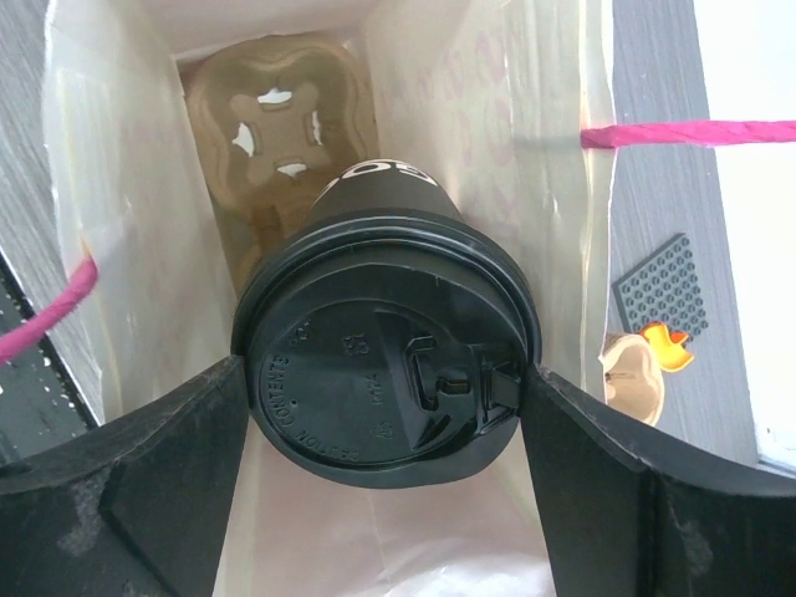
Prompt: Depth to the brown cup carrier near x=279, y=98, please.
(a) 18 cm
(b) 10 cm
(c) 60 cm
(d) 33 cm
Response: d

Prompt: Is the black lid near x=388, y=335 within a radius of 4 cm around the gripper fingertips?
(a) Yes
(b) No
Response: a

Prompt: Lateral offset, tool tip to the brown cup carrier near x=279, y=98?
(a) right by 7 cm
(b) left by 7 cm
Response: b

